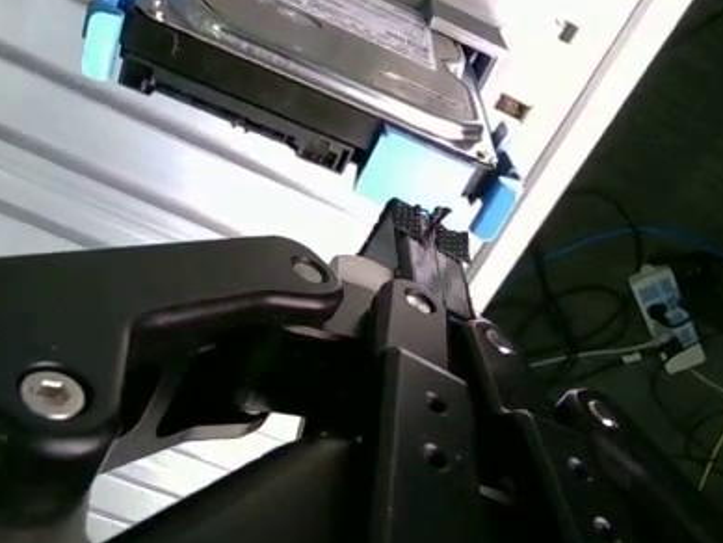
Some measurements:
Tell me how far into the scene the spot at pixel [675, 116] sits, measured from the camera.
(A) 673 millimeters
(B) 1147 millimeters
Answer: B
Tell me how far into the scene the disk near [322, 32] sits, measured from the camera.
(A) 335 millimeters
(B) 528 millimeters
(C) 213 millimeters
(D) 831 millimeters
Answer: C
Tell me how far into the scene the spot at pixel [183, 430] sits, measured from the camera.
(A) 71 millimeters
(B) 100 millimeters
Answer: B
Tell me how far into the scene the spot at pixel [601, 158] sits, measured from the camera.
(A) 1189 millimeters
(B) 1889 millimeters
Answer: A
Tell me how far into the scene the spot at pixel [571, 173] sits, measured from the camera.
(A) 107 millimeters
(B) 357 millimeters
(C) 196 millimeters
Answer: B
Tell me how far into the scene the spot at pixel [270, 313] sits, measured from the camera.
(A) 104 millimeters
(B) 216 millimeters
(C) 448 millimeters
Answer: A
